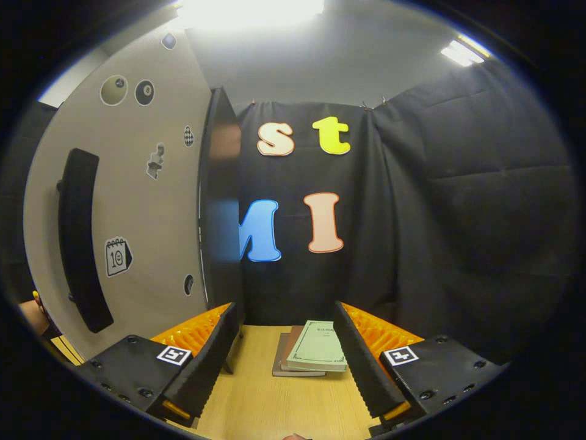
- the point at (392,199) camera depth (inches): 29.5
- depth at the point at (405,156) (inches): 27.8
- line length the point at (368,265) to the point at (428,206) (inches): 14.3
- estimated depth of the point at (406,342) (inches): 2.7
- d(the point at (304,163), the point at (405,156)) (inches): 17.9
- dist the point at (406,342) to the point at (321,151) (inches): 34.8
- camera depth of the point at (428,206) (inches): 25.1
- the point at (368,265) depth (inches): 29.0
